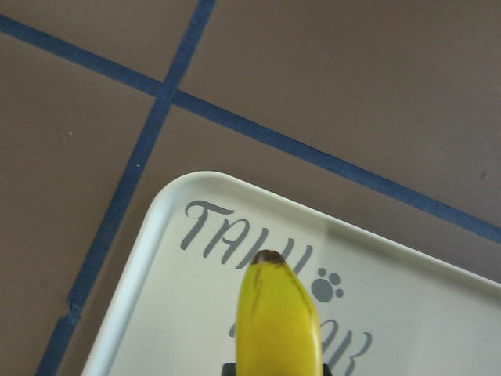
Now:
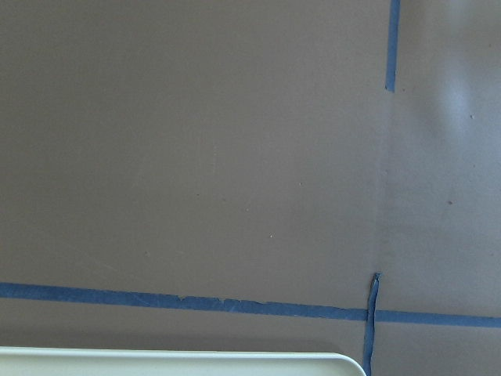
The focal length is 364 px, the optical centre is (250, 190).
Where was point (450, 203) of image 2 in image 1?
out of view
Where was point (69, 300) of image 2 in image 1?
[405, 200]
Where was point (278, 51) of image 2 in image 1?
out of view
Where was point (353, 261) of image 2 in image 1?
out of view
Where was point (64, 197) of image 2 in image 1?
[417, 92]
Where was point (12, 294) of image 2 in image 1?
[354, 176]
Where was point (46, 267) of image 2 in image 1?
[389, 158]
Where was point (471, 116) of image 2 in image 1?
out of view
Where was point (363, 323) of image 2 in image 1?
out of view
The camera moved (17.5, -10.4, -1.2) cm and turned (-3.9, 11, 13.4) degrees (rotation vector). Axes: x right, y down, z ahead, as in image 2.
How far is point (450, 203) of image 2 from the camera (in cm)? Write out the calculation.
Same point in image 1: out of view, so can't triangulate
Depth by eye ≈ 35.3 cm
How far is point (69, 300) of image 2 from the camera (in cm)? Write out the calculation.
Same point in image 1: (405, 200)
Lens distortion: small
With the camera's turn undone = (405, 200) rotated by (3.9, -11, -13.4) degrees = (324, 149)
Disparity in x = 324 − 69 = 255 px
Pixels from centre = 324 − 250 = 74 px
Depth = (focal length × move right − pixels from centre × move ahead) ÷ disparity = (364 × 17.5 − 74 × (-1.2)) ÷ 255 = (6370 − (-88.8)) ÷ 255 = 6458.8 ÷ 255 = 25.3 cm
